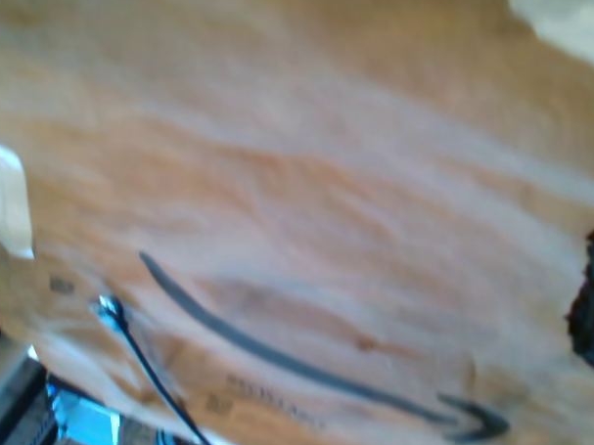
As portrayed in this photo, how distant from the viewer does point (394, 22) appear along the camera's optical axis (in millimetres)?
182

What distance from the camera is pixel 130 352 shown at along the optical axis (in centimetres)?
49.5

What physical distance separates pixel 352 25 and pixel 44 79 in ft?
0.520

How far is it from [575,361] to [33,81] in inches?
12.01

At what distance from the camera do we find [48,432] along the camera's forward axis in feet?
7.120

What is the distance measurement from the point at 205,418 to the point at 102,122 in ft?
1.064

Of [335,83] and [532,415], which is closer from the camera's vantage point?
[335,83]

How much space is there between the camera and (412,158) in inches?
9.22

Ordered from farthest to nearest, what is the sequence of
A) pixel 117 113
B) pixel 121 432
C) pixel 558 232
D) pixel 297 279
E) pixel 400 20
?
pixel 121 432 → pixel 297 279 → pixel 117 113 → pixel 558 232 → pixel 400 20

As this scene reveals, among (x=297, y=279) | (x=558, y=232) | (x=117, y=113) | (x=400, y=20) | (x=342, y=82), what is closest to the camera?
(x=400, y=20)

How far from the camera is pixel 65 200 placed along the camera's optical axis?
1.193ft

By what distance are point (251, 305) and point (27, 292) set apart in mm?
205

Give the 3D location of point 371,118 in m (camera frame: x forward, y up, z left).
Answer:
(0.222, 0.038, -0.028)

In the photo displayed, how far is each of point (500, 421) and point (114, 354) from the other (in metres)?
0.310

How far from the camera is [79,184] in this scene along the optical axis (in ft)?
1.132

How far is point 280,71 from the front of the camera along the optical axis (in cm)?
21.6

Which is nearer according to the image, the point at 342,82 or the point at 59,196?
the point at 342,82

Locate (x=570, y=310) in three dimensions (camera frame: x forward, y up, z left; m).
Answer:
(0.285, -0.042, -0.130)

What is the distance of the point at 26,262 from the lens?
44.1 cm

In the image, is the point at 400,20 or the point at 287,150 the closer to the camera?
the point at 400,20

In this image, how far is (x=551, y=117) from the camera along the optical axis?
19.2cm

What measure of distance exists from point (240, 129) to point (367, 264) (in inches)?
4.02

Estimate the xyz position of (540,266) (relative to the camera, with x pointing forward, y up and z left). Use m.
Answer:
(0.265, -0.019, -0.108)
